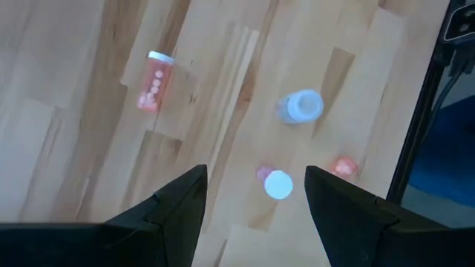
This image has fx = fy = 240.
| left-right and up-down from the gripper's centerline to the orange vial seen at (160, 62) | left by 0.096 m, up by 0.041 m |
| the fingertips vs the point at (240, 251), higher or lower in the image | higher |
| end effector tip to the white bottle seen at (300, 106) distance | 0.142 m |
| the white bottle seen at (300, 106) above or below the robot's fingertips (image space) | above |
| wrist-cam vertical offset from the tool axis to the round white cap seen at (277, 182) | down by 0.068 m |
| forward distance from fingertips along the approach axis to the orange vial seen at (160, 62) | 0.175 m |
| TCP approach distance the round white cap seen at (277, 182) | 0.109 m |
